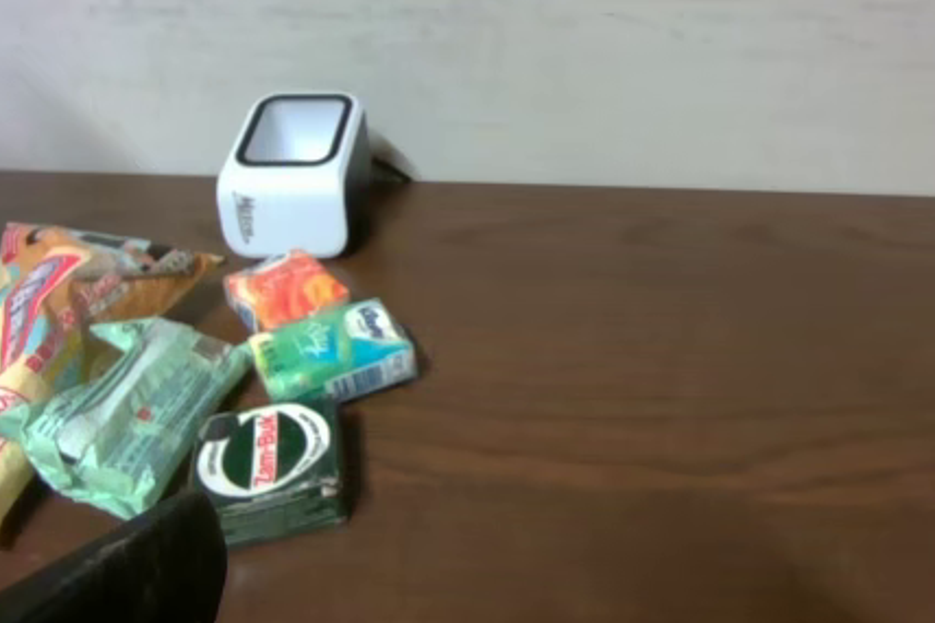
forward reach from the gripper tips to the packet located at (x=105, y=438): 17 cm.
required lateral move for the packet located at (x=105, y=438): Left.
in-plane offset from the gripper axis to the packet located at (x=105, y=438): Left by 20 cm; down by 11 cm.
